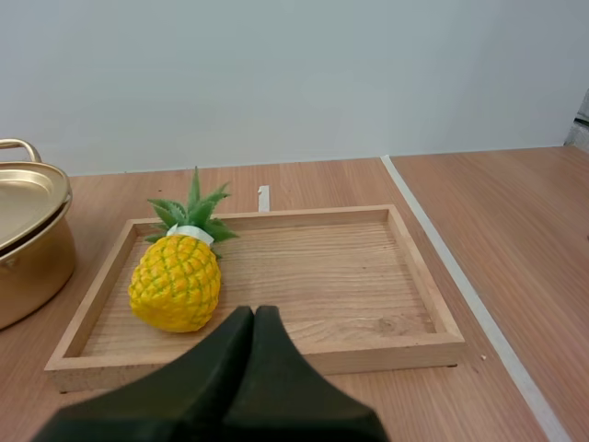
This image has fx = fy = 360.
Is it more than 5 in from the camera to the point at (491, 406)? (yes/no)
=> yes
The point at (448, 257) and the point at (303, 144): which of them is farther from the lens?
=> point at (303, 144)
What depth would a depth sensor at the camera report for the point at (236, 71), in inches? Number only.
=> 16
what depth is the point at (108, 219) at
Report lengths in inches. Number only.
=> 15
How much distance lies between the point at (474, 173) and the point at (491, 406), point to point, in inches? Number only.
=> 12
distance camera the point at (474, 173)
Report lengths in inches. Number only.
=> 17
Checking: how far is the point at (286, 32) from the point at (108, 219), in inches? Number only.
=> 11
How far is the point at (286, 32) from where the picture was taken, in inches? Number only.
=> 15
